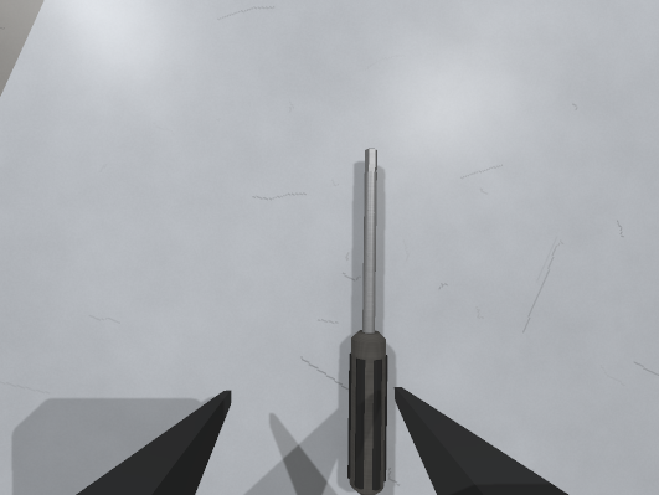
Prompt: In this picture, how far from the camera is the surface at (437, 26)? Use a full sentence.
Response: The range from the camera to the surface at (437, 26) is 162 mm.

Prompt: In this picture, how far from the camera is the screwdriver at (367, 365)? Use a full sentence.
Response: The range from the camera to the screwdriver at (367, 365) is 139 mm.

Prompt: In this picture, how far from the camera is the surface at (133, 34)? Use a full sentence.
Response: The range from the camera to the surface at (133, 34) is 149 mm.

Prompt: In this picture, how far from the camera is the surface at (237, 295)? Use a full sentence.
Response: The range from the camera to the surface at (237, 295) is 150 mm.

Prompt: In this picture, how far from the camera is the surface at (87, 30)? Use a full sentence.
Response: The range from the camera to the surface at (87, 30) is 147 mm.

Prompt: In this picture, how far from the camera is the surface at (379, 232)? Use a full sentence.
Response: The range from the camera to the surface at (379, 232) is 156 mm.

